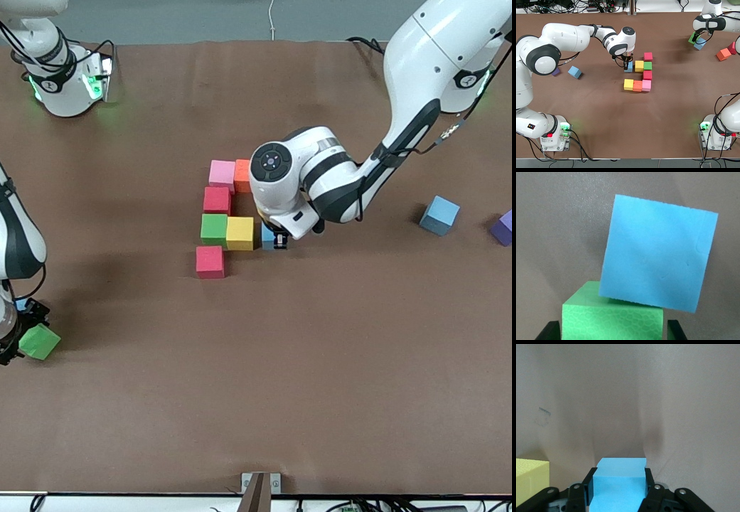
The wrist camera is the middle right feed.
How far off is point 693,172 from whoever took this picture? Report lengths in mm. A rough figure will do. About 170 mm.
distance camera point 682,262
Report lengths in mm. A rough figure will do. About 122 mm.
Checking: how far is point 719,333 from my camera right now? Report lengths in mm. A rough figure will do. About 183 mm.
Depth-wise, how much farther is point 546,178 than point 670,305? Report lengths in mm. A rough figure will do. About 53 mm.
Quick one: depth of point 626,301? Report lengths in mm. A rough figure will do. About 134 mm.
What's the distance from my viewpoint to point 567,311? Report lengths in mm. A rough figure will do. About 127 mm.
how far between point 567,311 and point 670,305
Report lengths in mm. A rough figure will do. About 61 mm.
